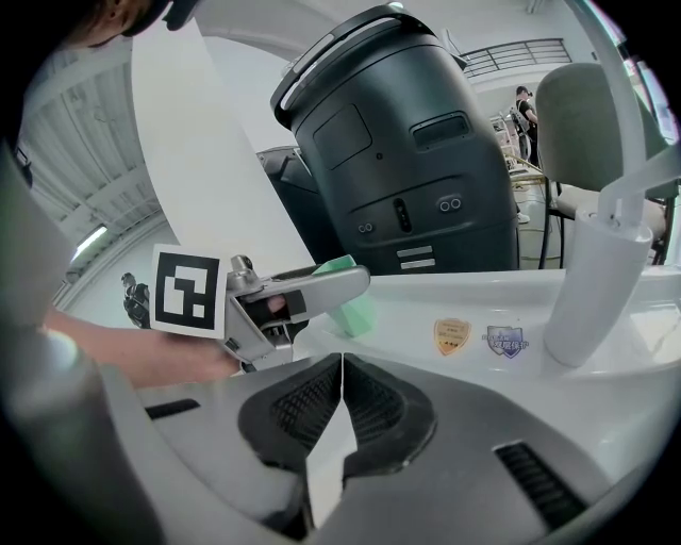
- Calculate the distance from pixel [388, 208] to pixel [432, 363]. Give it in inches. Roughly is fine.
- They're about 14 in apart.
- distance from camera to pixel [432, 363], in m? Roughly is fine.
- Roughly 0.14 m from the viewpoint.
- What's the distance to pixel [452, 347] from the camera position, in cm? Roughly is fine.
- Roughly 13 cm from the viewpoint.
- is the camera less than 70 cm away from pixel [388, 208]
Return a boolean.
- True
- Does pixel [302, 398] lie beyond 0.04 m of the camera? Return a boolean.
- True
